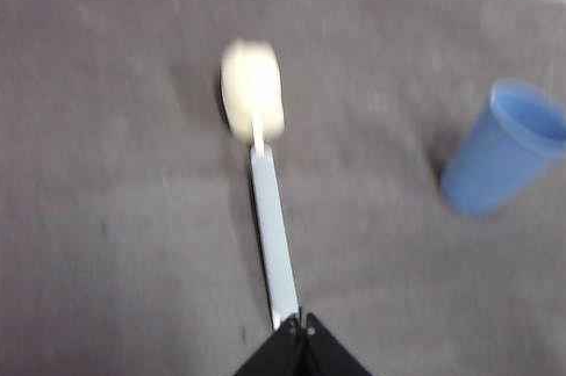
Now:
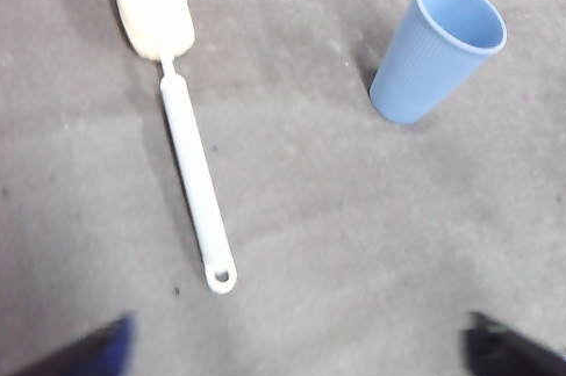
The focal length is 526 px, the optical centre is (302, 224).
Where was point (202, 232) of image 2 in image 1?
[273, 283]
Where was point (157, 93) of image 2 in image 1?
[244, 163]
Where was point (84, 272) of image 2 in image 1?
[162, 305]
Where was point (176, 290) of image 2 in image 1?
[242, 331]
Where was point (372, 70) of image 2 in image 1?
[443, 163]
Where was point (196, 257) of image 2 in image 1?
[265, 305]
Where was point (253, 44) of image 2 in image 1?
[333, 133]
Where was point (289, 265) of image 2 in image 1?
[354, 326]
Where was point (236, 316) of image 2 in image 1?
hidden
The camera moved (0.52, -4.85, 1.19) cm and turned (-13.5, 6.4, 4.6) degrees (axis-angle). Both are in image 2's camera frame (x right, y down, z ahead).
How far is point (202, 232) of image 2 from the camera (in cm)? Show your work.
In image 1: (273, 283)
Lens distortion: small
Without the rotation = (273, 283) rotated by (13.5, -6.4, -4.6) degrees = (213, 163)
Disparity in y = 163 − 232 = -69 px
Pixels from centre = 163 − 224 = -61 px
Depth = (focal length × move down − pixels from centre × move ahead) ÷ disparity = (526 × (-4.85) − (-61) × 1.19) ÷ (-69) = (-2551.1 − (-72.59)) ÷ (-69) = -2478.51 ÷ (-69) = 35.9 cm
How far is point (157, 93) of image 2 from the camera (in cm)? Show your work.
In image 1: (244, 163)
Lens distortion: small
Without the rotation = (244, 163) rotated by (13.5, -6.4, -4.6) degrees = (168, 37)
Disparity in y = 37 − 93 = -56 px
Pixels from centre = 37 − 224 = -187 px
Depth = (focal length × move down − pixels from centre × move ahead) ÷ disparity = (526 × (-4.85) − (-187) × 1.19) ÷ (-56) = (-2551.1 − (-222.53)) ÷ (-56) = -2328.57 ÷ (-56) = 41.6 cm
